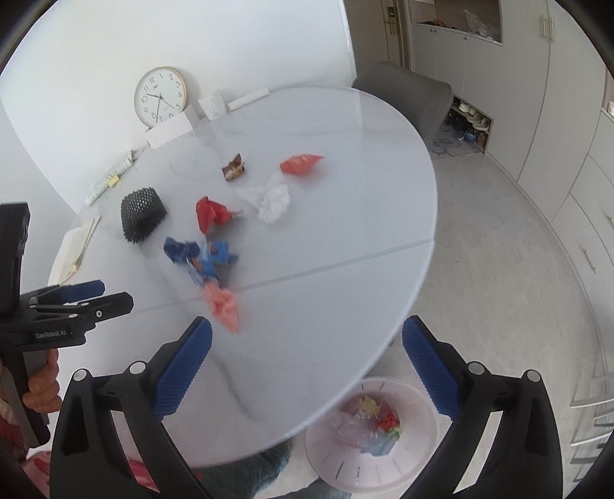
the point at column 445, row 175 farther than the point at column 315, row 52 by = 26.6 inches
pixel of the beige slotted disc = Not in this picture
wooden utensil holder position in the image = Can't see any wooden utensil holder
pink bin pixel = column 326, row 449
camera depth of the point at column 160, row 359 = 2.7 inches
